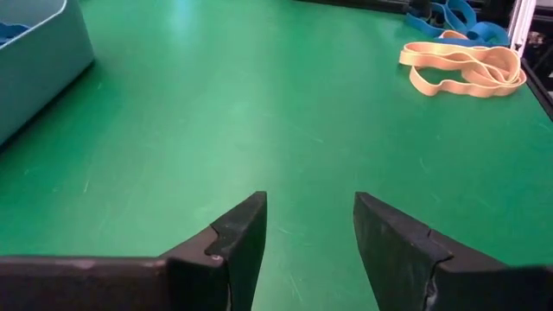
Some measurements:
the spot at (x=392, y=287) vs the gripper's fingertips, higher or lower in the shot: lower
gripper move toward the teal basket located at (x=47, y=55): left 24.5 centimeters, then up 5.8 centimeters, then forward 20.1 centimeters
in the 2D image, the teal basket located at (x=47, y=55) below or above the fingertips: above
